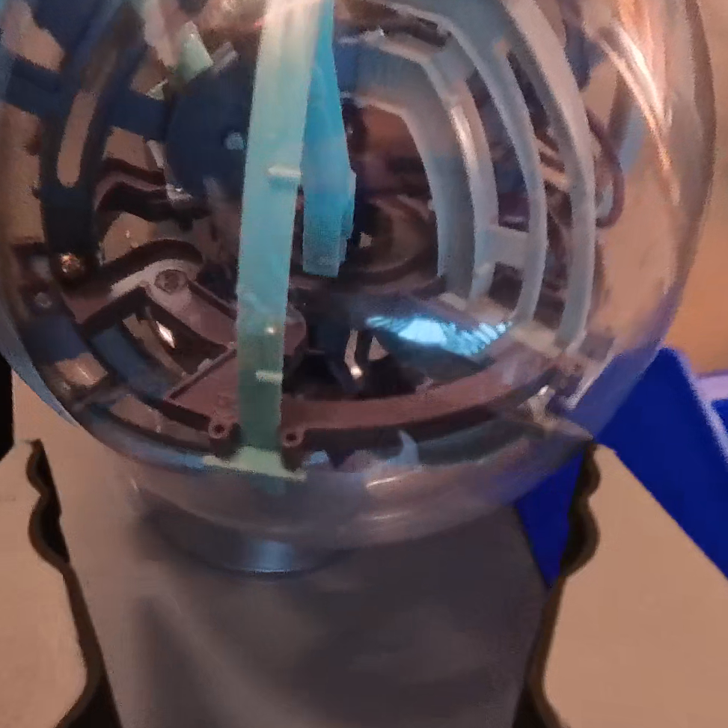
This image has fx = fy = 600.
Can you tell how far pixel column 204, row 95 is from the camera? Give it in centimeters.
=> 9.9cm.
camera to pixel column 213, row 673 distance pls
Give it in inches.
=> Roughly 6.9in.
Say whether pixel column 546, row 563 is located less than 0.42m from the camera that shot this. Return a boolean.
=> True
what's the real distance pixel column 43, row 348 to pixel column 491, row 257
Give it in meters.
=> I'd say 0.081m.
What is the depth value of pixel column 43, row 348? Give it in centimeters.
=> Maybe 10.9cm.
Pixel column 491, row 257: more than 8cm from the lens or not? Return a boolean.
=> True
